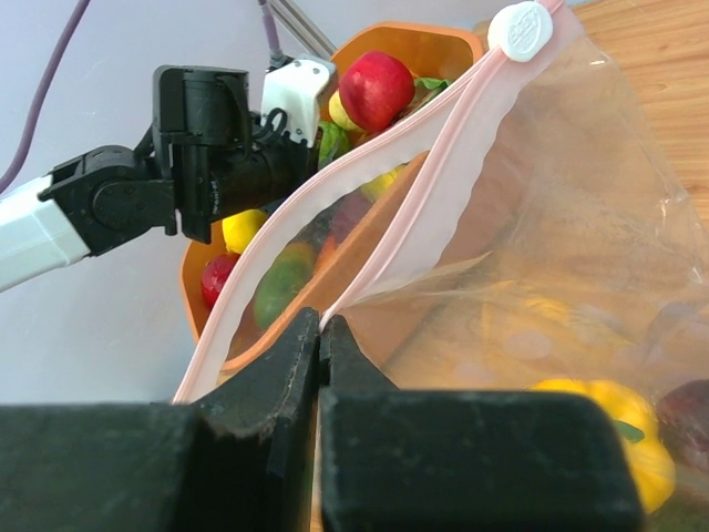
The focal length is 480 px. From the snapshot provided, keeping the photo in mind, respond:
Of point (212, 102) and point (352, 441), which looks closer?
point (352, 441)

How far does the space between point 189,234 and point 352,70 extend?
0.24 metres

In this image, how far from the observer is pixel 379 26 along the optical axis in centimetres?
52.7

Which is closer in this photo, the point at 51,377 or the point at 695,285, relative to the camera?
the point at 695,285

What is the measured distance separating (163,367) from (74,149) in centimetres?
38.6

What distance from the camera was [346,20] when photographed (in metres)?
0.84

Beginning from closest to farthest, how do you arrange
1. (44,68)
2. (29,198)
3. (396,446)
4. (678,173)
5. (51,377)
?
(396,446), (29,198), (678,173), (44,68), (51,377)

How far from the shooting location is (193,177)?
35.9 centimetres

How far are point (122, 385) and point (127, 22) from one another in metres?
0.58

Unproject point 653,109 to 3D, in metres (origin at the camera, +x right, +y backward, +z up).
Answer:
(0.281, -0.451, 0.148)

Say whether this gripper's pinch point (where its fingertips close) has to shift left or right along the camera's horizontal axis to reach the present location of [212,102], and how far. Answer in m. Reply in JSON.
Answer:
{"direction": "left", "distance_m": 0.095}

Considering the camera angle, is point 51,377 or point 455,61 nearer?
point 455,61

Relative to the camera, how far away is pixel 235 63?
83.0cm

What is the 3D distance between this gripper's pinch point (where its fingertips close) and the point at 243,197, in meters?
0.27

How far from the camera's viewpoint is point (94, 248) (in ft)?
1.12

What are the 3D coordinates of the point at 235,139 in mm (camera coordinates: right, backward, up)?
(-94, -370, 100)

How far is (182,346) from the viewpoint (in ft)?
2.76

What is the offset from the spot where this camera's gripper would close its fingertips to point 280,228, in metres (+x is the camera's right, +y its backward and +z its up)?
(-0.018, -0.033, 0.031)

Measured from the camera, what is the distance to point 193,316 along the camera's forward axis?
495mm

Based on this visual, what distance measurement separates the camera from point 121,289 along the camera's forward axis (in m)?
0.76

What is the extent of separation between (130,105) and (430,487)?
833mm

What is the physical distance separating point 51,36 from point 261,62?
337 millimetres

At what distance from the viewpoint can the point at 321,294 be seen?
1.270 feet

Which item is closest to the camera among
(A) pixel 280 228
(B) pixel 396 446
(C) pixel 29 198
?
(B) pixel 396 446

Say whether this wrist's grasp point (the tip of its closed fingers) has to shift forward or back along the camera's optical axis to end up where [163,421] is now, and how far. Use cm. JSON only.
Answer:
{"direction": "back", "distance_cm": 11.6}

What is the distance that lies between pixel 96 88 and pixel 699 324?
31.11 inches

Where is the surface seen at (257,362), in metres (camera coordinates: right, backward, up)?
(-0.020, -0.099, -0.020)
